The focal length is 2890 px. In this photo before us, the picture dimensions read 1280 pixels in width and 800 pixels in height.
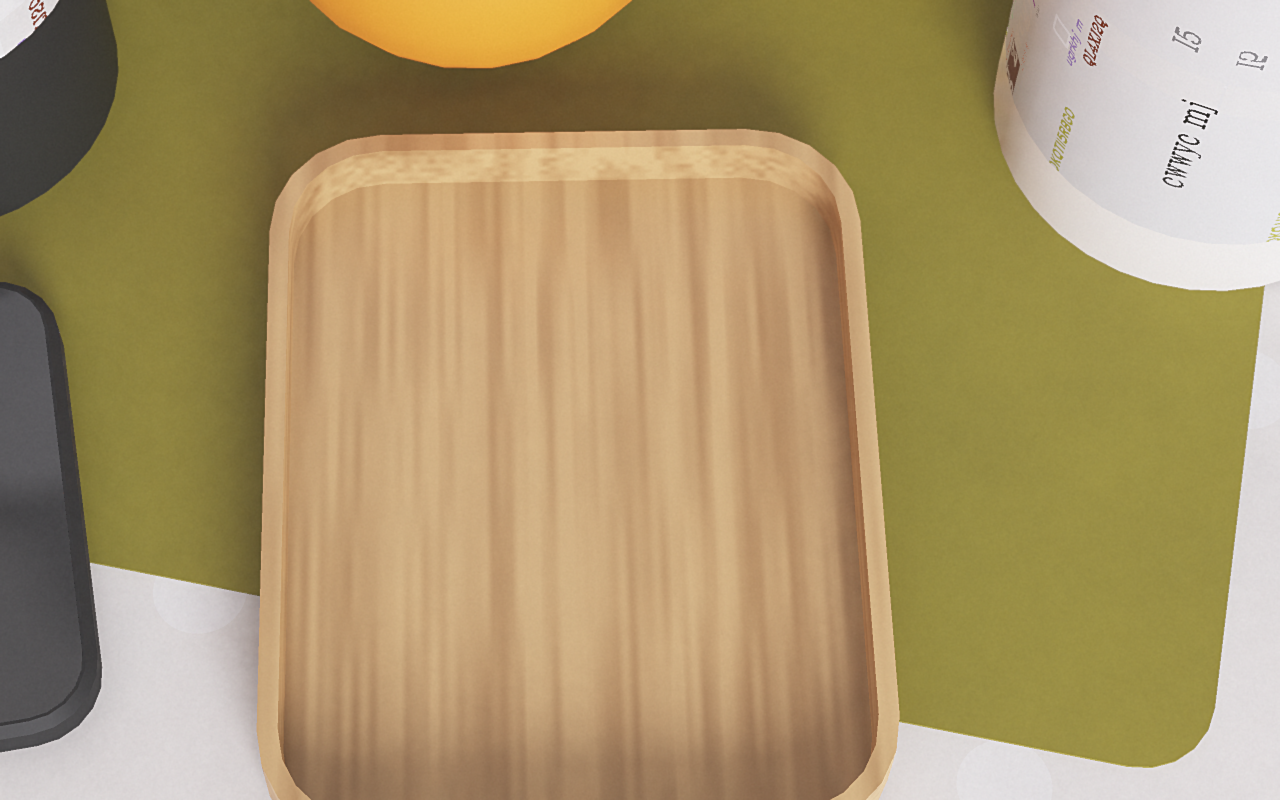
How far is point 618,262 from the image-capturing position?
463 mm

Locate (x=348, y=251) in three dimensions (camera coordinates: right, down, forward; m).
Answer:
(-0.047, -0.024, 0.462)

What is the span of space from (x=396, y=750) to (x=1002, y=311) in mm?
121

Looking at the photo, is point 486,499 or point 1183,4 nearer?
point 1183,4

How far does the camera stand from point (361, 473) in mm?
445

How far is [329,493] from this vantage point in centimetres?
44.3

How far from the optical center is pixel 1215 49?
409mm

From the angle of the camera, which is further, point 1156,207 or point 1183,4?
point 1156,207

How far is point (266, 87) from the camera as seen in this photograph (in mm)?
480

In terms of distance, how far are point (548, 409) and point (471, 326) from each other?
19mm

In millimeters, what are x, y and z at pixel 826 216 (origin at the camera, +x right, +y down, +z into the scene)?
(30, -30, 465)

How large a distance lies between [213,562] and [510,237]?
7.1 cm

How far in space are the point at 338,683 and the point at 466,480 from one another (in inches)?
1.50

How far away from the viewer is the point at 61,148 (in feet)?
1.523

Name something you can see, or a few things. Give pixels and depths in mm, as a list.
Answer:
- tray (572, 475): 446 mm

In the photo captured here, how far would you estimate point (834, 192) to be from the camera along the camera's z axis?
0.458 metres

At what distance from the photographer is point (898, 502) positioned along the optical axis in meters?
0.448
